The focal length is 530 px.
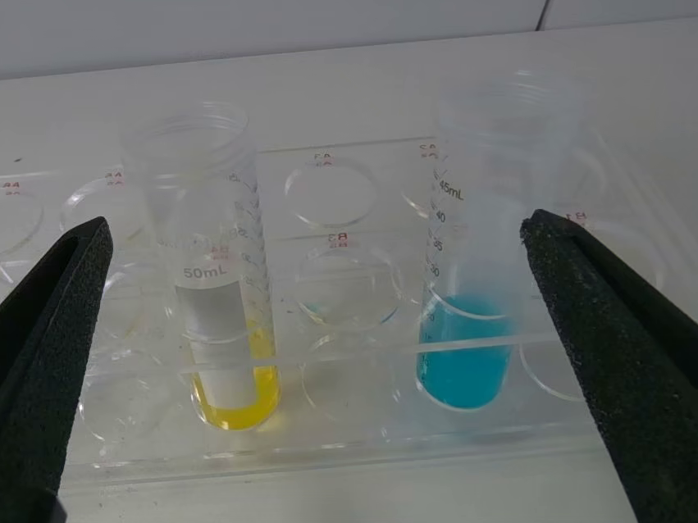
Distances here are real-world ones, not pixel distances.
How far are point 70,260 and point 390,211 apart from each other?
0.189 m

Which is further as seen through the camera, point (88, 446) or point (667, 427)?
point (88, 446)

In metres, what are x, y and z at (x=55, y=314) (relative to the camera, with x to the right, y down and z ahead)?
(-0.049, 0.009, 0.083)

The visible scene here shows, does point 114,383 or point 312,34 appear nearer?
point 114,383

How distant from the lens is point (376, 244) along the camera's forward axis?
25.5 cm

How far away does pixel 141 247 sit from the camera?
0.806 ft

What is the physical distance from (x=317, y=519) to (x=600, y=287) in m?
0.133

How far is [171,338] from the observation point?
0.713ft

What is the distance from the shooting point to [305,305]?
0.764 ft

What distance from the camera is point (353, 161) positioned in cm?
28.7

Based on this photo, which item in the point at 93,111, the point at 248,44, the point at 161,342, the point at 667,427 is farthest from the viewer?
the point at 248,44

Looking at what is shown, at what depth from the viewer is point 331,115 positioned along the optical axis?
307 millimetres

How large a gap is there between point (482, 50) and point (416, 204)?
0.142 m

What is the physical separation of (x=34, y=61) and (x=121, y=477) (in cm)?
27.2

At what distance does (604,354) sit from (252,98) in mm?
266

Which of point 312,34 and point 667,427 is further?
point 312,34

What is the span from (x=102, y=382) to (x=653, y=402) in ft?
0.622

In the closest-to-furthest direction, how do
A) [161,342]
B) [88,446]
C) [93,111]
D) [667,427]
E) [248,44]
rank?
[667,427], [88,446], [161,342], [93,111], [248,44]

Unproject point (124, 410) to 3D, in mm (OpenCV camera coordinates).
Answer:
(-88, 58, 198)

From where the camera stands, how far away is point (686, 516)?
3.04 inches

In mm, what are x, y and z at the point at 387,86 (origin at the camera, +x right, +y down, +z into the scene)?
(23, -107, 325)

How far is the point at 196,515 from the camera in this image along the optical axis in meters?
0.182

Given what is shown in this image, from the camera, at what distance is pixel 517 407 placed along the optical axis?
8.39 inches
